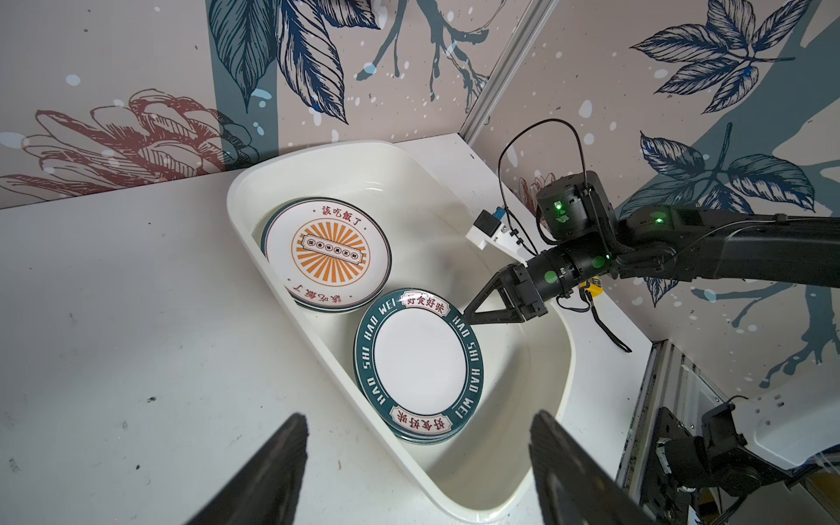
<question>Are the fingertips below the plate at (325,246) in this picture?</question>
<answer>Yes.</answer>
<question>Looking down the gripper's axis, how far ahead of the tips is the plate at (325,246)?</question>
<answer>Roughly 33.4 centimeters.</answer>
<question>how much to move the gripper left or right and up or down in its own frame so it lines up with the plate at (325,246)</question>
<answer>Shift 13.7 centimeters left and 9.7 centimeters down.</answer>
